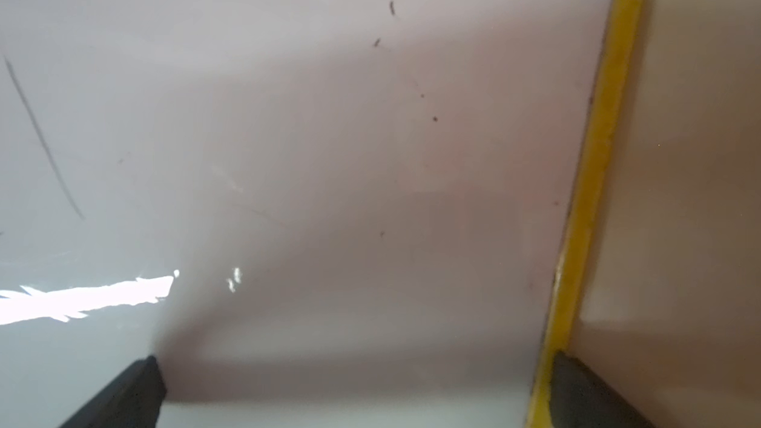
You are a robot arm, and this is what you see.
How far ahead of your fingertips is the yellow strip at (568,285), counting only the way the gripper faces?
1.1 centimetres
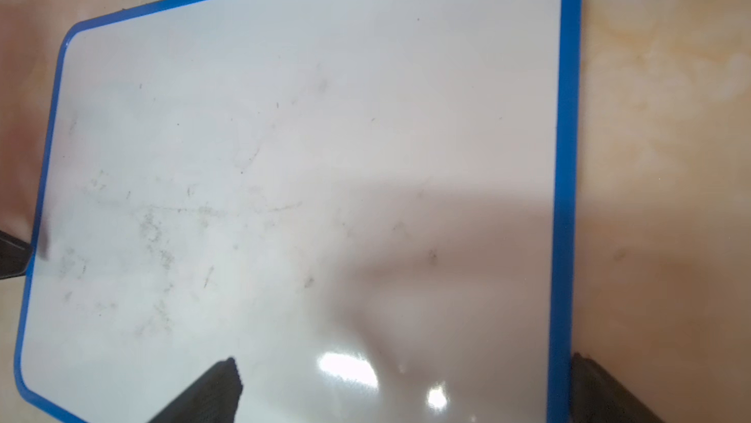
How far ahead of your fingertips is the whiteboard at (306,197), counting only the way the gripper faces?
6.3 centimetres
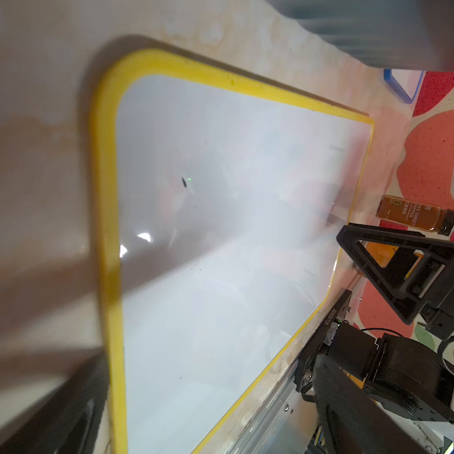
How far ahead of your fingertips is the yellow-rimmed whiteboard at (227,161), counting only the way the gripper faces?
4.2 centimetres
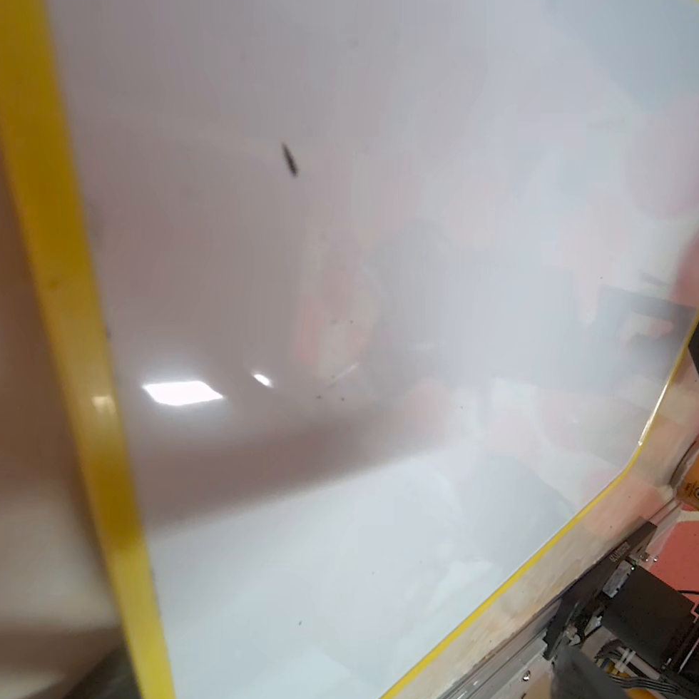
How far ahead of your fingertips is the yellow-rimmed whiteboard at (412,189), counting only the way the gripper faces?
2.8 centimetres
